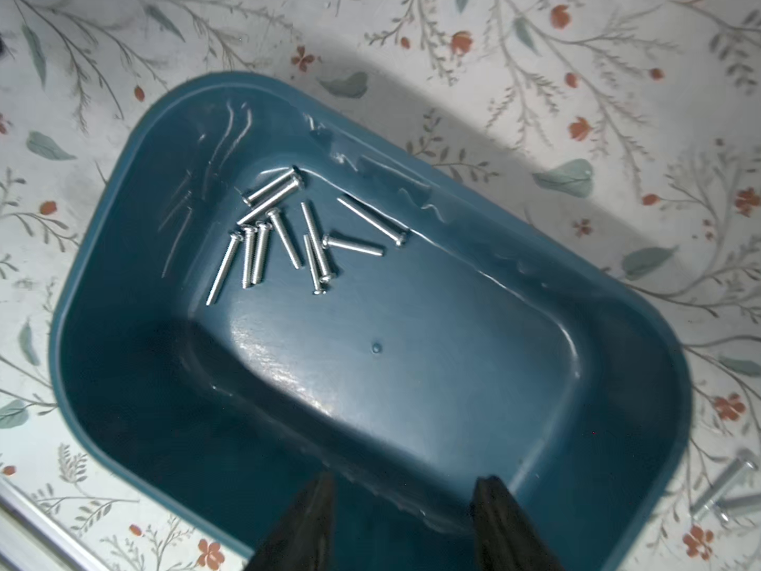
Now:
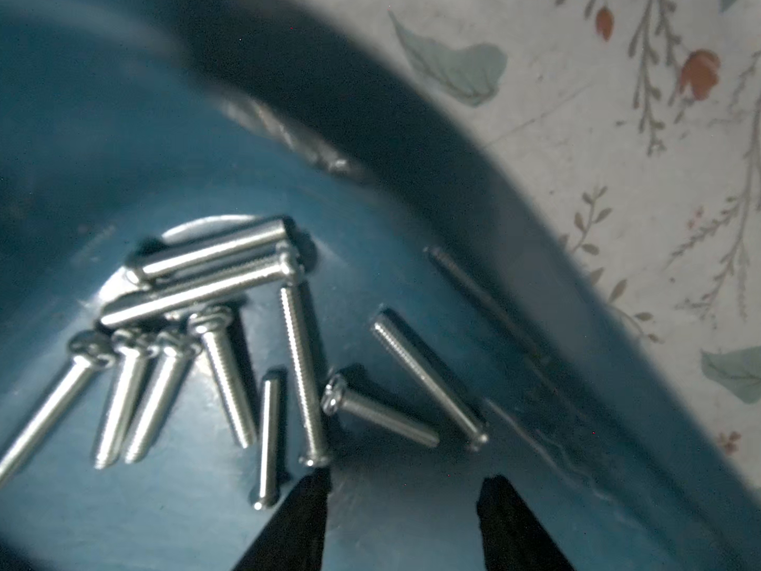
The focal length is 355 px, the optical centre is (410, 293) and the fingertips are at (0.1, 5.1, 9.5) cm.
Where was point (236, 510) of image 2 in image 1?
[302, 305]
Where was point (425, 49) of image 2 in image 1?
[333, 84]
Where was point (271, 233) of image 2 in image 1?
[289, 173]
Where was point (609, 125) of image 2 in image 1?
[425, 81]
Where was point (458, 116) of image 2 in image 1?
[353, 104]
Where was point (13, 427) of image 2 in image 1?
[214, 274]
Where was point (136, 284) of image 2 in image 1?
[247, 204]
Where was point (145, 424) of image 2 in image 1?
[258, 263]
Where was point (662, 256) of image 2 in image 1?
[480, 129]
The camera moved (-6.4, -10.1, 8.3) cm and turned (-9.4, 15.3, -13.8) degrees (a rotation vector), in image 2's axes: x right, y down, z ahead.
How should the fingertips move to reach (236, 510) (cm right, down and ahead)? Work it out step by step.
In image 1: (302, 305)
Lens distortion: small
With the camera's turn undone = (302, 305) rotated by (9.4, -15.3, 13.8) degrees = (192, 202)
Parallax in y = 202 - 510 = -308 px
Pixels from centre = 202 - 293 = -91 px
Depth = (focal length × move down - pixels from centre × move ahead) / parallax = (355 × (-10.1) - (-91) × 8.3) / (-308) = (-3585.5 - (-755.3)) / (-308) = -2830.2 / (-308) = 9.2 cm
Right of the camera ≈ -4.5 cm
Down from the camera ≈ 5.3 cm
From the fingertips = (right, down, depth) - fingertips = (-4.5, 5.3, 9.2) - (0.1, 5.1, 9.5) = (-4.6, 0.2, -0.3) cm
Between the fingers? maybe
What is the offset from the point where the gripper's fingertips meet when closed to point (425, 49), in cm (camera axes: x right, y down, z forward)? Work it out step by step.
In image 1: (333, 84)
Lens distortion: small
With the camera's turn undone = (333, 84) rotated by (9.4, -15.3, 13.8) degrees = (283, -56)
Parallax in x = 283 - 425 = -142 px
Pixels from centre = 283 - 410 = -127 px
Depth = (focal length × move right - pixels from centre × move ahead) / parallax = (355 × (-6.4) - (-127) × 8.3) / (-142) = (-2272 - (-1054.1)) / (-142) = -1217.9 / (-142) = 8.6 cm
Right of the camera ≈ 0.4 cm
Down from the camera ≈ -5.5 cm
From the fingertips = (right, down, depth) - fingertips = (0.4, -5.5, 8.6) - (0.1, 5.1, 9.5) = (0.3, -10.6, -0.9) cm
Between the fingers? no
